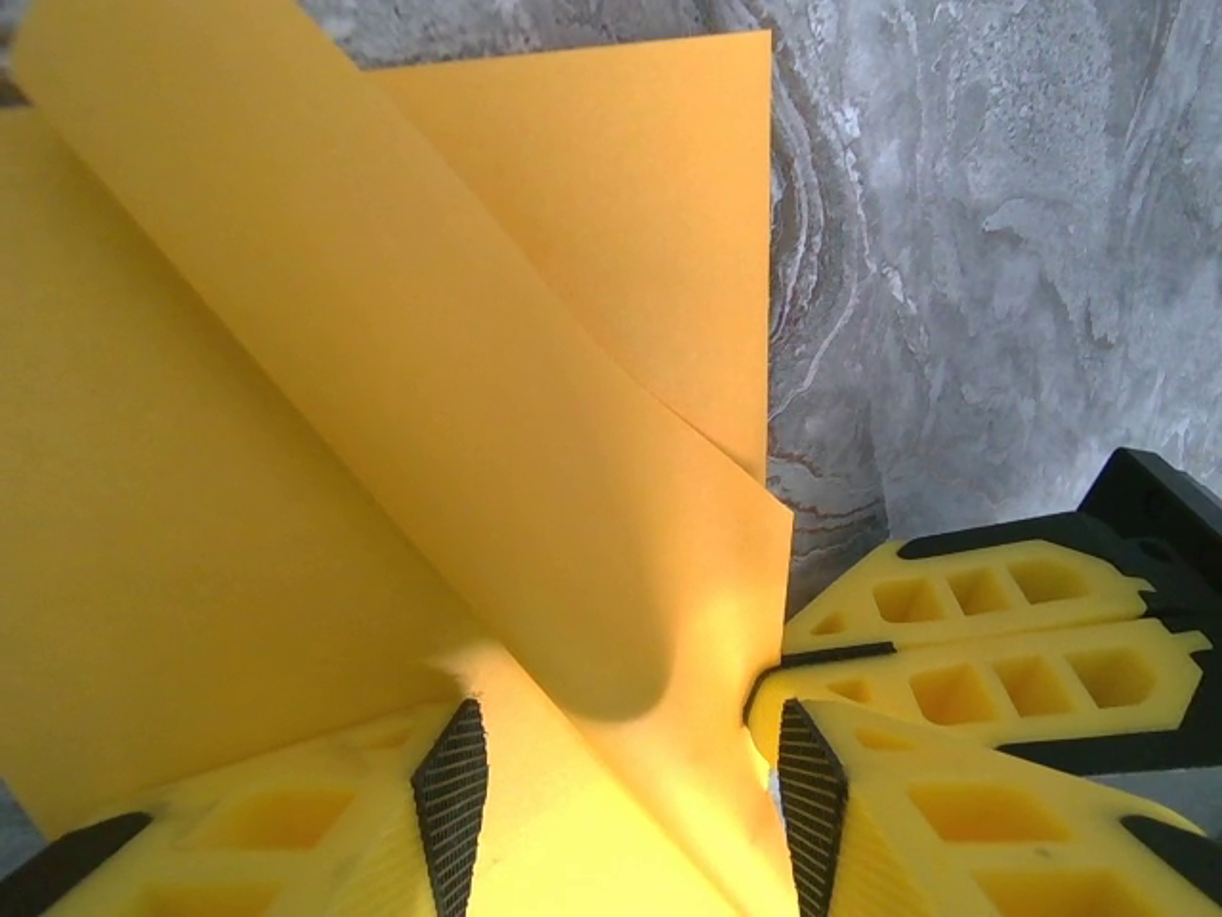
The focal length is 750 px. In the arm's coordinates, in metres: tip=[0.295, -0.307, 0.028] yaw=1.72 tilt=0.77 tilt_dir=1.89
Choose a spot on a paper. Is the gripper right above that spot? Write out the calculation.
Paper: at (604, 539)
Spot straight below the gripper: (601, 720)
Gap right in the picture ≈ 0.000 m
Gap up in the picture ≈ 0.026 m
Picture right, in the arm's axes = (cos(yaw), sin(yaw)) = (cos(1.72), sin(1.72)) = (-0.149, 0.989)
Picture up, in the arm's axes = (-sin(yaw), cos(yaw)) = (-0.989, -0.149)
Move = gap right × picture right + gap up × picture up = 0.000 × (-0.149, 0.989) + 0.026 × (-0.989, -0.149) = (-0.026, -0.004) m
New position = tip + move = (0.295, -0.307) + (-0.026, -0.004) = (0.269, -0.311) m
Length of the move = √((-0.026)² + (-0.004)²) = 0.026 m
Lined up (within 0.02 m)? 0.026 ≥ 0.02, so no
